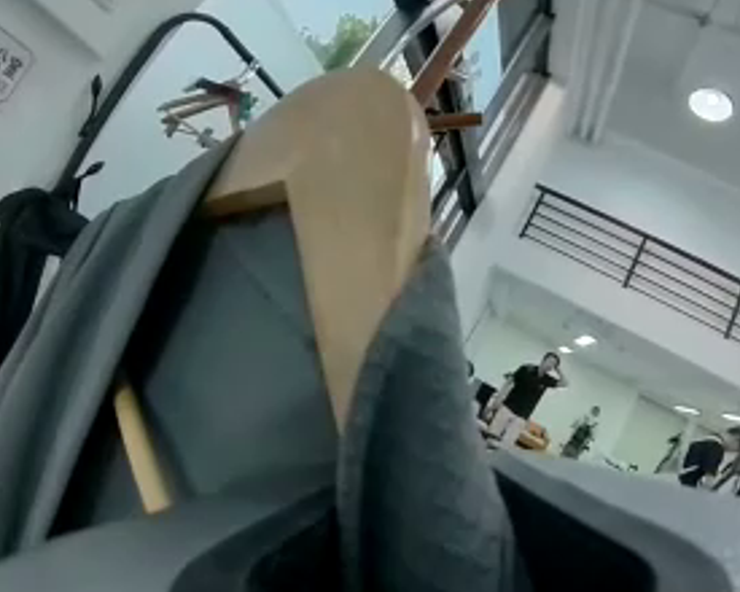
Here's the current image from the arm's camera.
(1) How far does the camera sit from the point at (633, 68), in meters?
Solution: Approximately 3.77 meters.
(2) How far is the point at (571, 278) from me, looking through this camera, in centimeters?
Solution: The camera is 468 centimeters from the point at (571, 278).
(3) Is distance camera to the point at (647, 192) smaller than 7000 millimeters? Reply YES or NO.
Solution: YES.
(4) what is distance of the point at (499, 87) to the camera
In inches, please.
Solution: I'd estimate 127 inches.
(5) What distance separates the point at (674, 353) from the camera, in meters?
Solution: The camera is 4.10 meters from the point at (674, 353).
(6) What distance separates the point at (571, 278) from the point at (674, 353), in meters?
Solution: Straight line: 1.61 meters.
